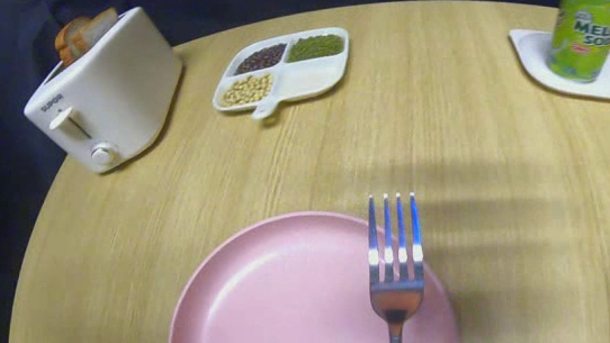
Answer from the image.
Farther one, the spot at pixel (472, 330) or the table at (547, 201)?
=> table at (547, 201)
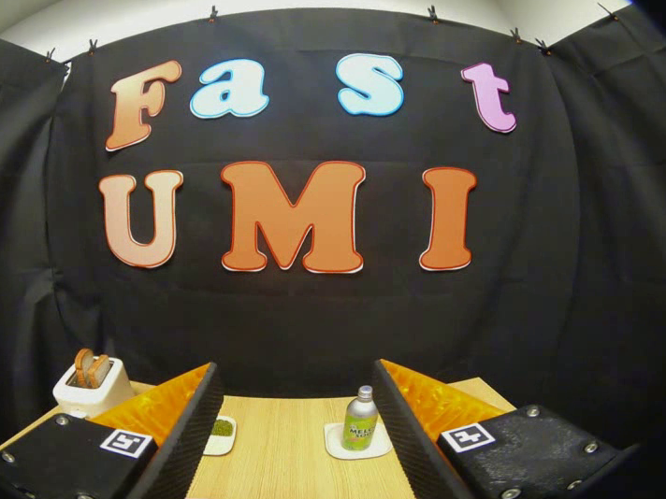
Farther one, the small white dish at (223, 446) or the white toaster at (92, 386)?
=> small white dish
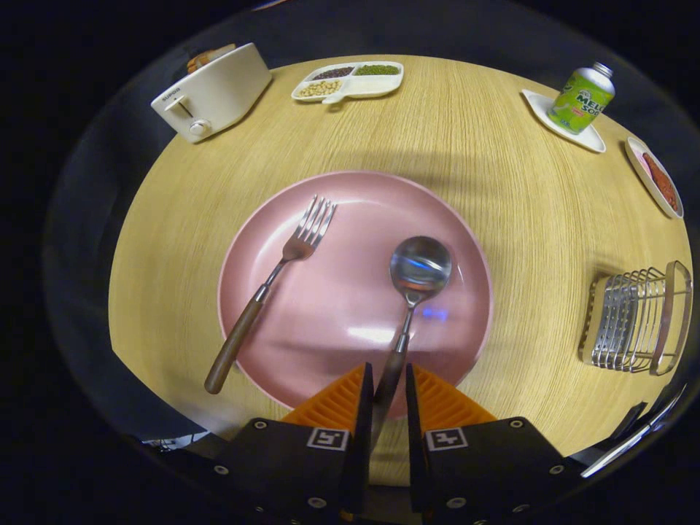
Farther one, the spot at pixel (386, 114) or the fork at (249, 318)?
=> spot at pixel (386, 114)
